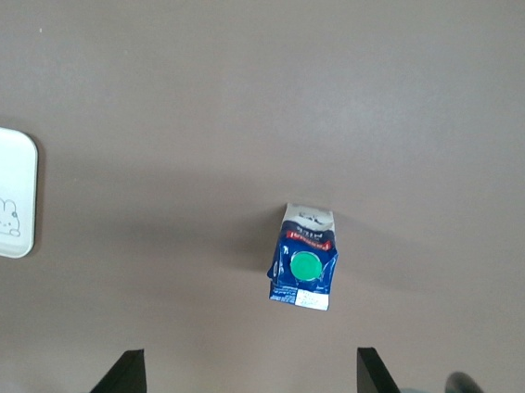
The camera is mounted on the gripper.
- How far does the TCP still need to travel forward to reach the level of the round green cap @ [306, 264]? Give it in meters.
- 0.236 m
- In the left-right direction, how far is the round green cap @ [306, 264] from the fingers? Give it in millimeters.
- 48 mm to the right
